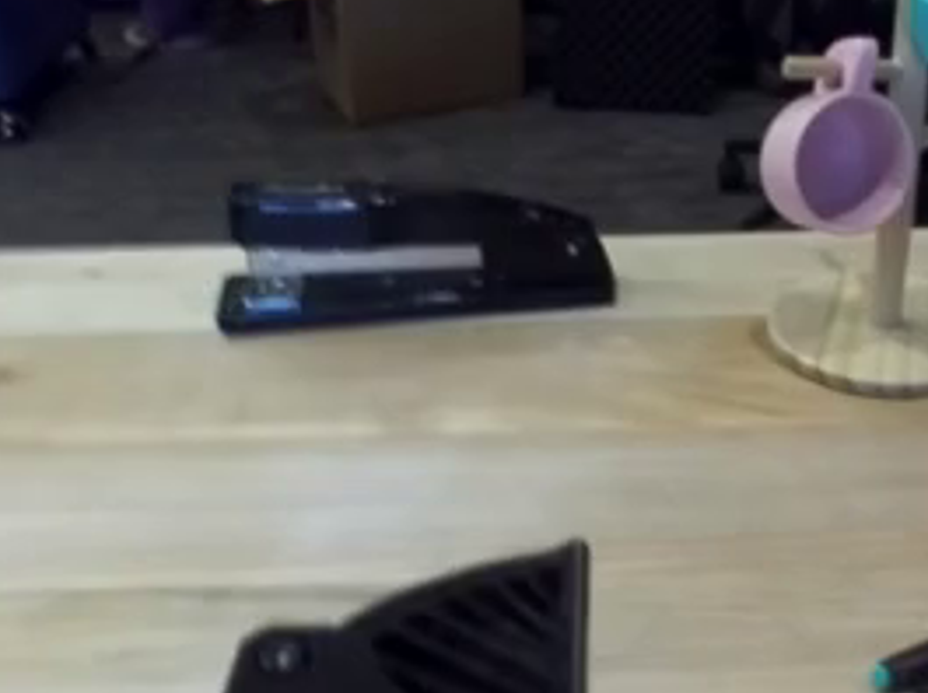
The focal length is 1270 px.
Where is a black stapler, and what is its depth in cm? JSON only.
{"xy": [365, 253], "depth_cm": 58.5}
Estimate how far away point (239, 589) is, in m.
0.44
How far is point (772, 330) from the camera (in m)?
0.57
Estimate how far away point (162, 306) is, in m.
0.61
